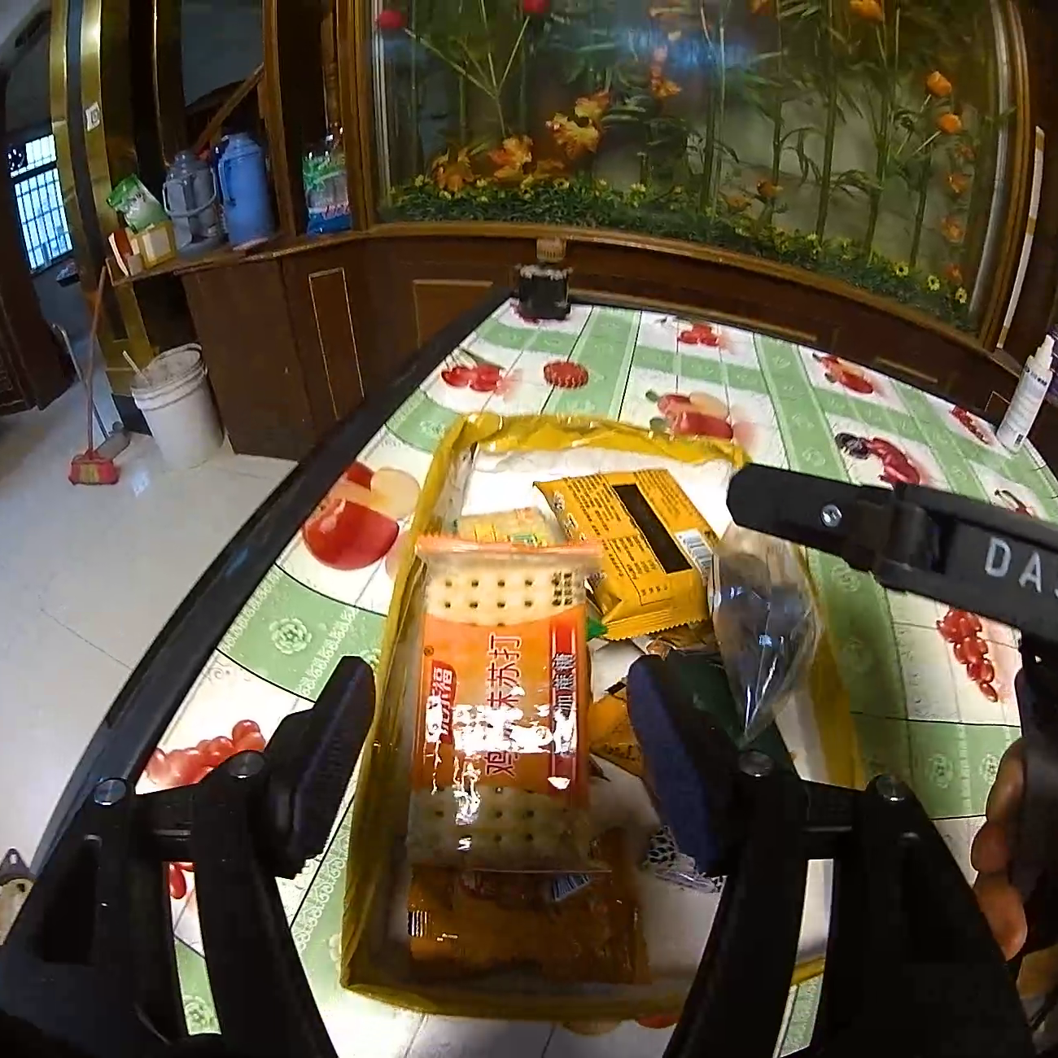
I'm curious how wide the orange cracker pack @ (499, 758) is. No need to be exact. 5 cm
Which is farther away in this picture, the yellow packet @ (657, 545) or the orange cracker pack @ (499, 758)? The yellow packet
